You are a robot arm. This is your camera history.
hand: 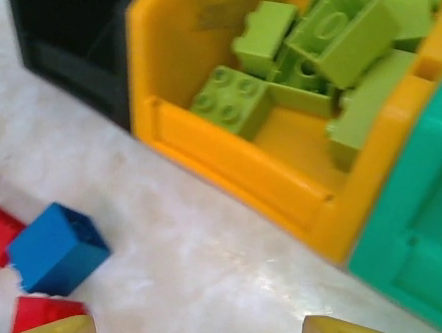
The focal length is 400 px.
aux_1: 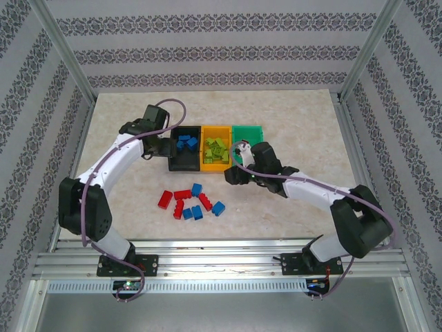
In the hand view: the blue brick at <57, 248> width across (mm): 52
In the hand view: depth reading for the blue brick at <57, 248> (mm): 202
